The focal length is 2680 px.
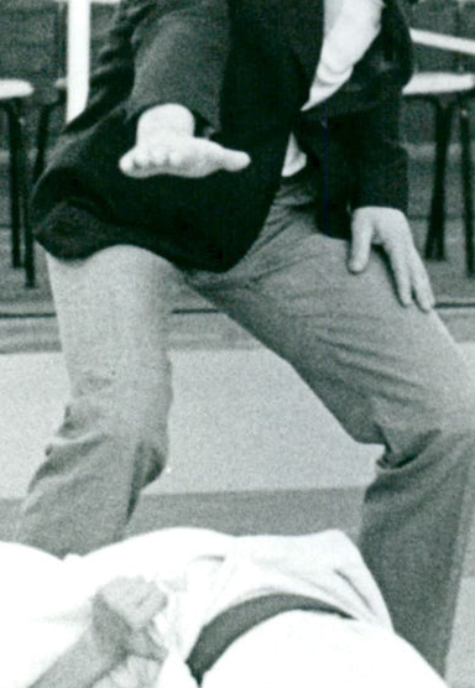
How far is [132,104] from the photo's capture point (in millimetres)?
4139

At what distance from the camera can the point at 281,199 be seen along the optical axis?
453 cm

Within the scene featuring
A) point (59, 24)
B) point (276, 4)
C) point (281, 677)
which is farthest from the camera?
point (59, 24)

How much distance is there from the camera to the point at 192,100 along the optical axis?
13.5 feet

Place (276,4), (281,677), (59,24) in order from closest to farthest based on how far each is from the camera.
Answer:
(281,677) → (276,4) → (59,24)

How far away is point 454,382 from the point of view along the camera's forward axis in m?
4.36

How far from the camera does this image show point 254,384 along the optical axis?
312 inches

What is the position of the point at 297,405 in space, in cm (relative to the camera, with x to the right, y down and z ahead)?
(17, 17, 765)

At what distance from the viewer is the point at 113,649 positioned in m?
3.61

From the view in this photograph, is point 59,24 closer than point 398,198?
No

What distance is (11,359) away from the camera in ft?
27.4

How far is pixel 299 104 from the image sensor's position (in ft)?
14.5

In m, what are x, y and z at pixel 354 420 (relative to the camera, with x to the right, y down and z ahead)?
(0.19, 0.13, 4.47)

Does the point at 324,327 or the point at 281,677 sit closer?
the point at 281,677

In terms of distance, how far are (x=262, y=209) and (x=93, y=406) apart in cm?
45

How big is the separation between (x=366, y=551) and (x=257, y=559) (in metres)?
0.75

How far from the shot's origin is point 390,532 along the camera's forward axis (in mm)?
4396

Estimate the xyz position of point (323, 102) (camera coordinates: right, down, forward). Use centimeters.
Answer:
(14, -40, 447)

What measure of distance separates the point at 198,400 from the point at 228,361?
2.15 feet

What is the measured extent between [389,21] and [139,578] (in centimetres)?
126

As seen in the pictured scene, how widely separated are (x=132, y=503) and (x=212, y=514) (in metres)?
1.96

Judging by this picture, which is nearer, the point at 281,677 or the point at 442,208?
the point at 281,677

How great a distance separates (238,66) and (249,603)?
3.69ft
